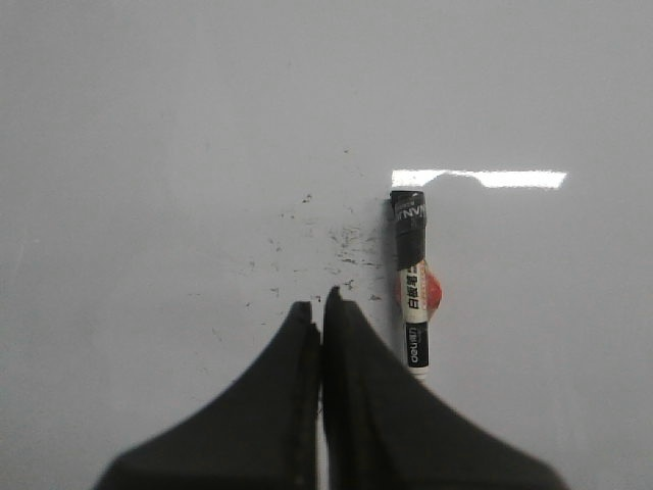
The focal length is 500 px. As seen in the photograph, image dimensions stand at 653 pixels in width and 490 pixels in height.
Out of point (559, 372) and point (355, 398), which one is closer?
point (355, 398)

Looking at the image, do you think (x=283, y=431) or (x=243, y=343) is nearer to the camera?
(x=283, y=431)

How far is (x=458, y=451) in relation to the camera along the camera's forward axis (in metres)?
0.062

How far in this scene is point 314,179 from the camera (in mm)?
335

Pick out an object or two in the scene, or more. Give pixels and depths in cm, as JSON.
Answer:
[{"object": "black-and-white marker", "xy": [411, 276], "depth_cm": 30.8}, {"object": "whiteboard", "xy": [154, 123], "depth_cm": 34.1}]

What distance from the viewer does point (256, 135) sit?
13.26 inches

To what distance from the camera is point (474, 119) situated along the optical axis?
328mm

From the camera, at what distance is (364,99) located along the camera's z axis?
1.089 feet

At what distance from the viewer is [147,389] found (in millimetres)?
346

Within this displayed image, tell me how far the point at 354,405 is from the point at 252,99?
0.286 m

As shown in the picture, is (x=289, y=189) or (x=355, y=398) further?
(x=289, y=189)

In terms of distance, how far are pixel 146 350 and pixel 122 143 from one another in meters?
0.142

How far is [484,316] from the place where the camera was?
0.333 metres

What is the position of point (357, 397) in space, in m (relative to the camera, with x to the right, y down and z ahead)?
(0.005, 0.028, 0.079)

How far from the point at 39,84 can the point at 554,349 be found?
0.390 metres

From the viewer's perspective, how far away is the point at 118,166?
34.3 centimetres

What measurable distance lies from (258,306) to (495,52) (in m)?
0.229

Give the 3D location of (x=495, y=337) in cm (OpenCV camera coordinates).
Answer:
(11.1, 7.6, 33.3)
